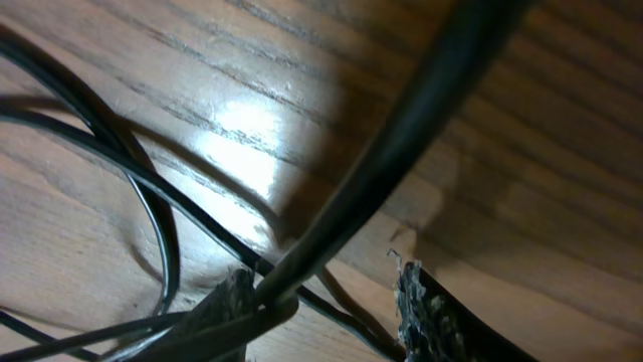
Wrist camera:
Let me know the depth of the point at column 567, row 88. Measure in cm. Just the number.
6.9

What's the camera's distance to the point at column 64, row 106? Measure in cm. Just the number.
9.2

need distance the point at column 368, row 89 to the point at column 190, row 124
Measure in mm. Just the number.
49

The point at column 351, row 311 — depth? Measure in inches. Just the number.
4.7

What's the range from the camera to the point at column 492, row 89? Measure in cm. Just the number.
7.2

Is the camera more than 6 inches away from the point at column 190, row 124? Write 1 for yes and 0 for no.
0

